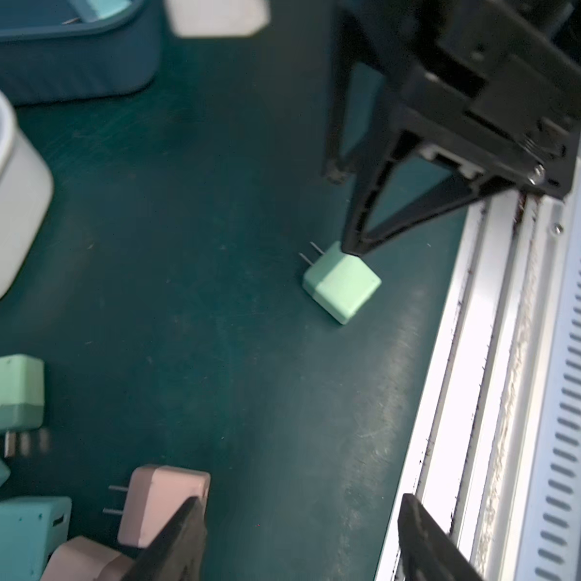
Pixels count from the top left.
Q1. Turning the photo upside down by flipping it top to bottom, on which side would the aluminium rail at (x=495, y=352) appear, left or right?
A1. right

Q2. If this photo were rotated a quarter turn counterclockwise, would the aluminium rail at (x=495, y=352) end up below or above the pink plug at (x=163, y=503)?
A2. above

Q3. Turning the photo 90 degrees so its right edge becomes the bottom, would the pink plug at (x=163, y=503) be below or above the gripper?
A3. above

